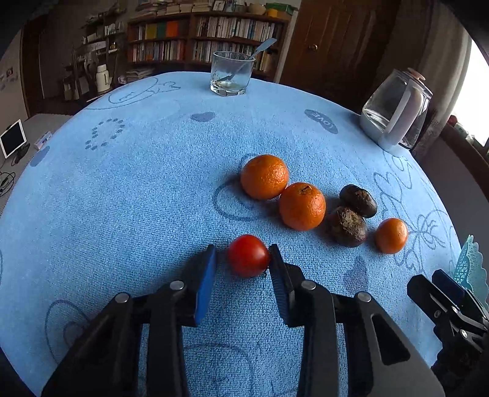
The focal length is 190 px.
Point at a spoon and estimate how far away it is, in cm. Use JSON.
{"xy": [269, 41], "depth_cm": 20.6}
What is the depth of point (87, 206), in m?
0.118
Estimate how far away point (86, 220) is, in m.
0.111
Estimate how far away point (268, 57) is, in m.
1.217
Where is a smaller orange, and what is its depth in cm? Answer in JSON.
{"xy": [391, 233], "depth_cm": 13.5}
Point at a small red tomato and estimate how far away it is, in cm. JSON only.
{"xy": [248, 255], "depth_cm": 10.7}
